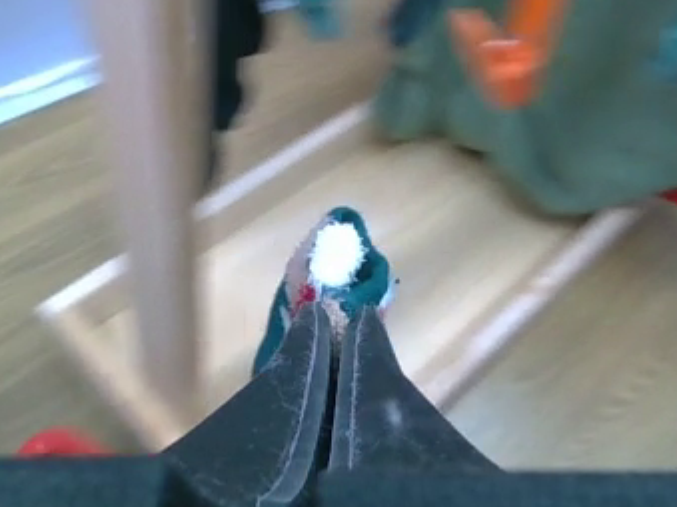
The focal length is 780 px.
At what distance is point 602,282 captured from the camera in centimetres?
69.0

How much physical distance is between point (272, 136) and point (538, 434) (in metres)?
0.354

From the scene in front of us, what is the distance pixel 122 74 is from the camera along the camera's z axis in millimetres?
268

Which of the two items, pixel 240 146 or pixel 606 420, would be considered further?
pixel 240 146

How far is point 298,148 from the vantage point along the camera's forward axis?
667 millimetres

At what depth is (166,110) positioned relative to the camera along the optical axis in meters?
0.264

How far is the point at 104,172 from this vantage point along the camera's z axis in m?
0.683

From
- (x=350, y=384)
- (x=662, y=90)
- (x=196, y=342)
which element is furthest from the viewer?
(x=662, y=90)

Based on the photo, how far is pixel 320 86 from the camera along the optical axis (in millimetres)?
775

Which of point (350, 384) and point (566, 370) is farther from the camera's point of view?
point (566, 370)

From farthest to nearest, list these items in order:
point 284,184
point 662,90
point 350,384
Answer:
point 284,184 > point 662,90 > point 350,384

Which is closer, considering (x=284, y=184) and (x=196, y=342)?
(x=196, y=342)

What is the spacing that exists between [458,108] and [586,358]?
9.59 inches

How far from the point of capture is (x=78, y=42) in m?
0.746

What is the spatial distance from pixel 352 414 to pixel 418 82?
595mm

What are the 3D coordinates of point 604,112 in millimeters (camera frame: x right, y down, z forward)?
(219, -116, 629)

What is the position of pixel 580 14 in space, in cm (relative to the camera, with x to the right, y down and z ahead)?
(18.5, -18.3, 58.3)

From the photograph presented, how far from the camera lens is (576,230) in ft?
2.318

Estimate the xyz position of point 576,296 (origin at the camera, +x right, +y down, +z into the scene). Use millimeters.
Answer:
(209, 37, 678)

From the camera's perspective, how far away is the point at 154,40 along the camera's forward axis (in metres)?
0.238

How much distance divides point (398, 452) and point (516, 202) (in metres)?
0.660

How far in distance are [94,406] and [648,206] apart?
51.5cm

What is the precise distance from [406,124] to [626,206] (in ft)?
0.674
